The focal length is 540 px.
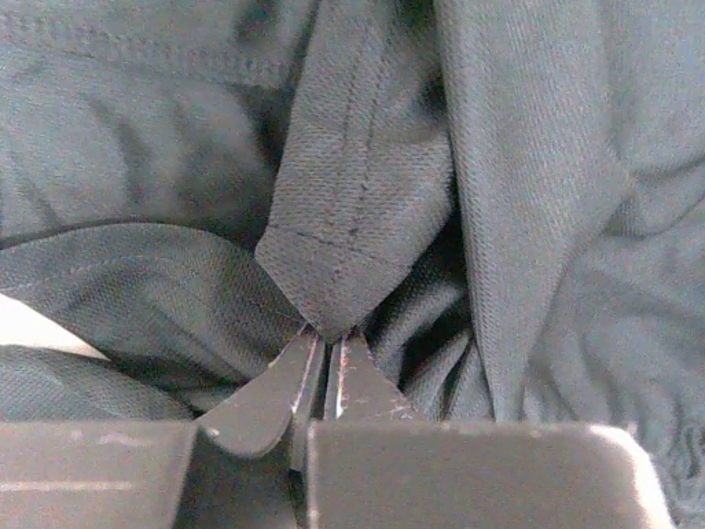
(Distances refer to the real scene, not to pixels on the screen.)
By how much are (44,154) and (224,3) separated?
57 mm

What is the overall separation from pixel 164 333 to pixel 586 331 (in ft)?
0.505

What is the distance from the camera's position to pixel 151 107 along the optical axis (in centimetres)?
13.1

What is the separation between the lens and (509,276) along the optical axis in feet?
0.453

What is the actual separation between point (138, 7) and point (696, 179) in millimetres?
185

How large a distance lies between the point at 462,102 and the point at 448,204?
0.076 ft

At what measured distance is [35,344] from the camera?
14.7 cm

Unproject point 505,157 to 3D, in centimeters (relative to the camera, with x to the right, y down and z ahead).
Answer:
(3.5, -2.5, 12.5)

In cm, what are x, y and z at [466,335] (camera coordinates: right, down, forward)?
(3.3, 2.1, 15.5)

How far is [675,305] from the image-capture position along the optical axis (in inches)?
8.45

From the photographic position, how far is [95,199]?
5.30 inches

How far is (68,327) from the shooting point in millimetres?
143

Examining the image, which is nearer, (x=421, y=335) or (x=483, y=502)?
(x=483, y=502)

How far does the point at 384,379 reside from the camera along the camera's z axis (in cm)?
10.0

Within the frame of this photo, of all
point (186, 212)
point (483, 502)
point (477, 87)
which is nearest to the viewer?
point (483, 502)

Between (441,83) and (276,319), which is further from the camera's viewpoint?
(276,319)

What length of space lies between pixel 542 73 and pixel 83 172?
11.2 centimetres

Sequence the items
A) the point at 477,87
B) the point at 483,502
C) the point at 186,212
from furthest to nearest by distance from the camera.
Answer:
the point at 186,212, the point at 477,87, the point at 483,502

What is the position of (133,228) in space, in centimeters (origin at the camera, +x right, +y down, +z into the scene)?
(-5.5, -0.9, 13.7)

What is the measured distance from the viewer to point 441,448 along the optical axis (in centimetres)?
3.3

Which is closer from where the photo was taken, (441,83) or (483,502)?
(483,502)

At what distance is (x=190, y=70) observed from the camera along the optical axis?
13.1 cm
